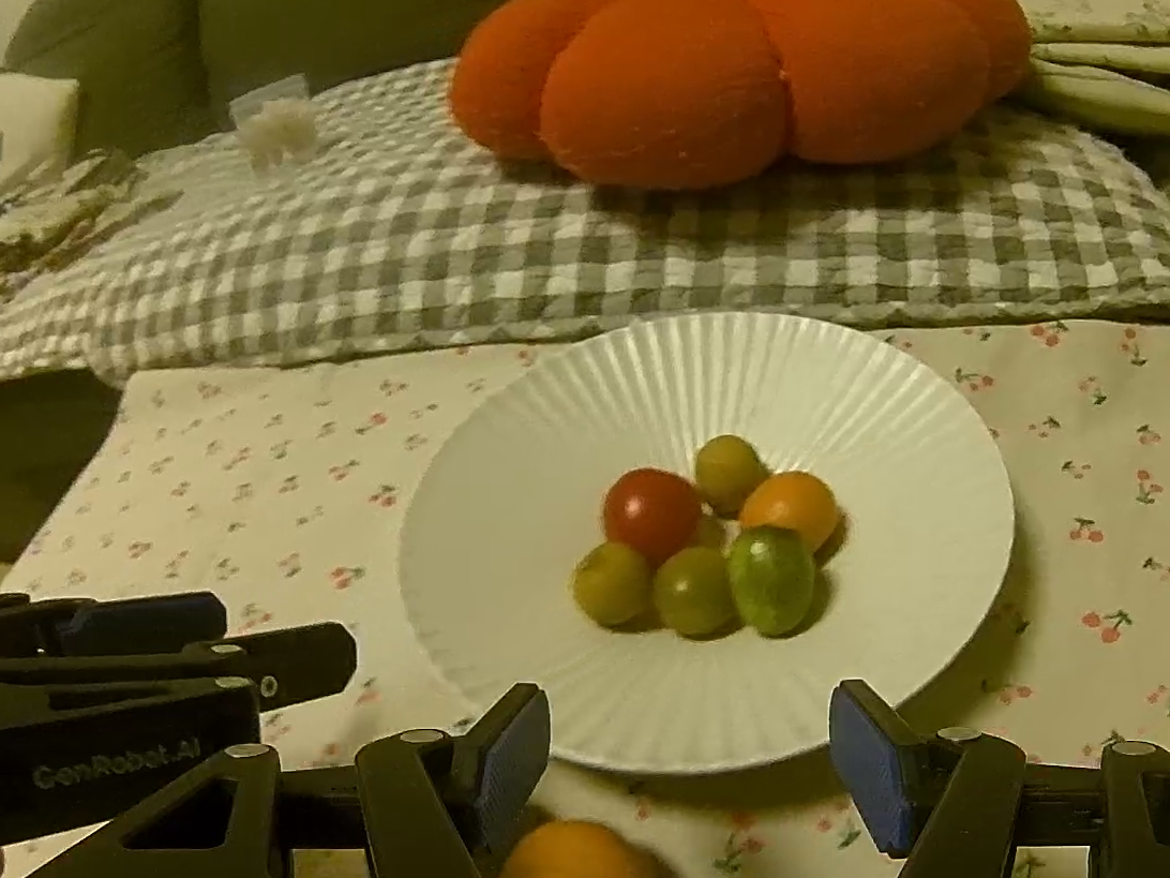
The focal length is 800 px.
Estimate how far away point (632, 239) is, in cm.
40.2
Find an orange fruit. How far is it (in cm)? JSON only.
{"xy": [572, 871], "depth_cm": 18.8}
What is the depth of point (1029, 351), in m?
0.34
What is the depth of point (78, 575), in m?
0.35
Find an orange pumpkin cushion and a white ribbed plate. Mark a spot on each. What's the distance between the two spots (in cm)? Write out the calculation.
Orange pumpkin cushion: at (745, 57), depth ≈ 33.9 cm
White ribbed plate: at (582, 454), depth ≈ 32.0 cm
Gap in the image plane ≈ 20.6 cm
Depth gap = 33.9 - 32.0 = 1.9 cm
Total distance = √(gap in the image plane² + depth gap²) = √(20.6² + 1.9²) = 20.7 cm
